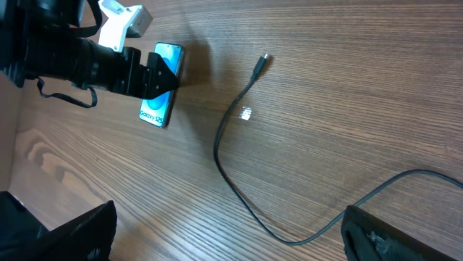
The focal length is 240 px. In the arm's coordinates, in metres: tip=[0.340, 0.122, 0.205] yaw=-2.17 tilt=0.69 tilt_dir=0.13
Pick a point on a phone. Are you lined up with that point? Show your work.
Phone: at (156, 107)
Where the gripper would land if it went straight down: (315, 169)
Offset right in the image ~ -0.264 m
Offset up in the image ~ 0.094 m
Image right, in the arm's axes = (cos(yaw), sin(yaw)) = (cos(-2.17), sin(-2.17)) = (-0.564, -0.826)
Image up, in the arm's axes = (-sin(yaw), cos(yaw)) = (0.826, -0.564)
Move = offset right * image right + offset up * image up = -0.264 * (-0.564, -0.826) + 0.094 * (0.826, -0.564) = (0.227, 0.165) m
New position = tip + move = (0.340, 0.122) + (0.227, 0.165) = (0.567, 0.287) m
Length of the move = sqrt(0.227**2 + 0.165**2) = 0.281 m
Lined up (within 0.02 m)? 0.281 >= 0.02, so no
